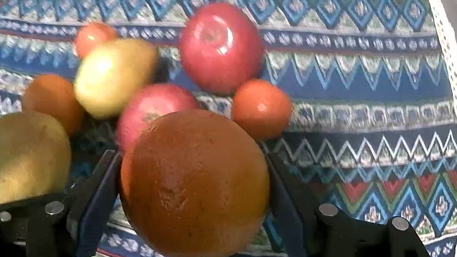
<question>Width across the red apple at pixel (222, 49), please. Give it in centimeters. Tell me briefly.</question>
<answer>Just about 6.7 cm.</answer>
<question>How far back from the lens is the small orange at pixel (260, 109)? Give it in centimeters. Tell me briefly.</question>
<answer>Depth: 18.4 cm.</answer>
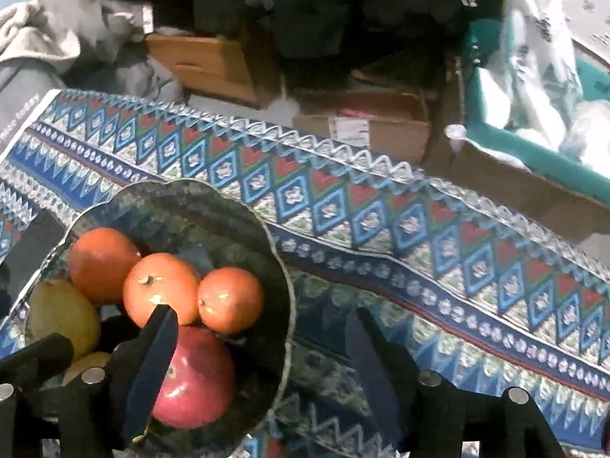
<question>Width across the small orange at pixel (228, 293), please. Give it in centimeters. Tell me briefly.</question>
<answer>Just about 4.5 cm.</answer>
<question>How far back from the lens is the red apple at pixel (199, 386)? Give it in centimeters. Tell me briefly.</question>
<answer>Depth: 18.3 cm.</answer>
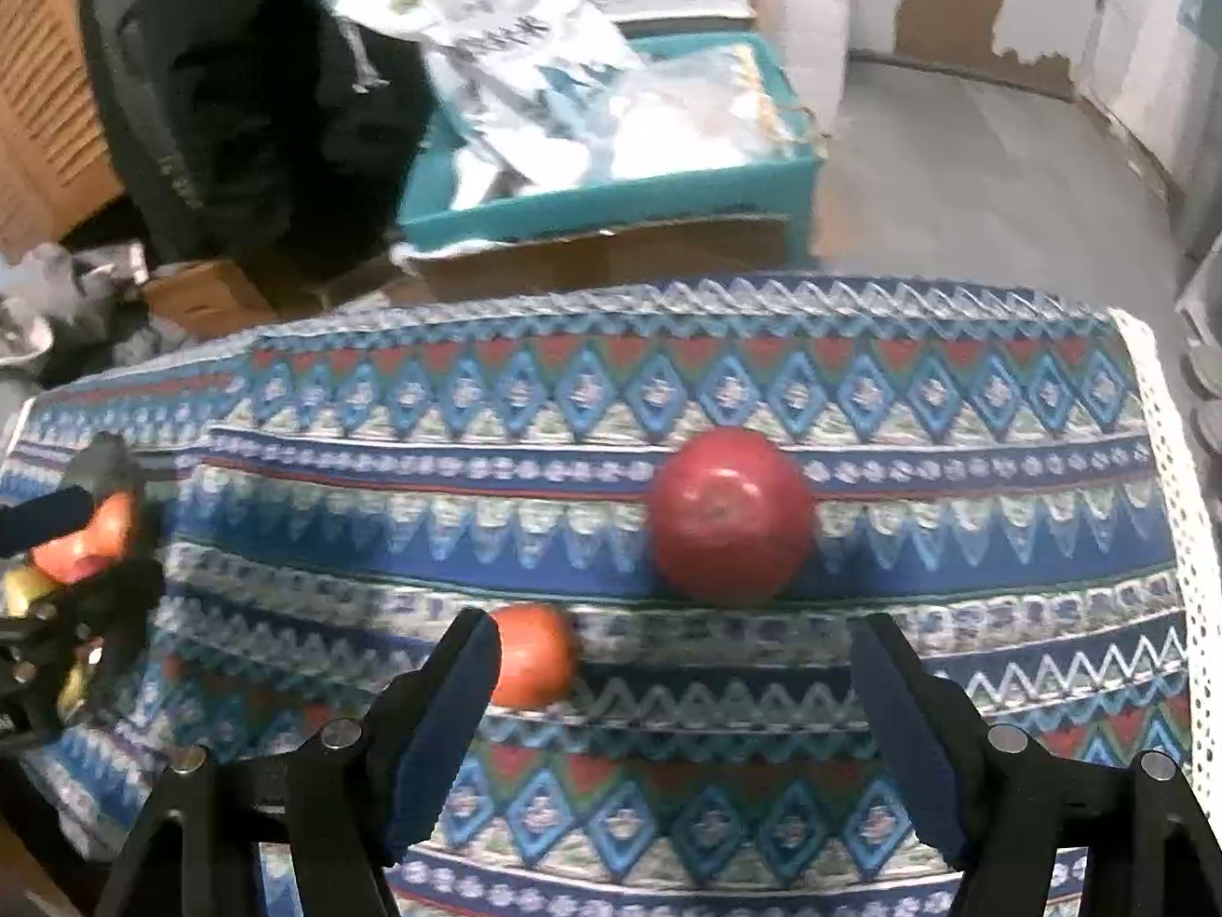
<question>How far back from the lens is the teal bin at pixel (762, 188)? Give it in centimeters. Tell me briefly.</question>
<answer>Depth: 41.3 cm.</answer>
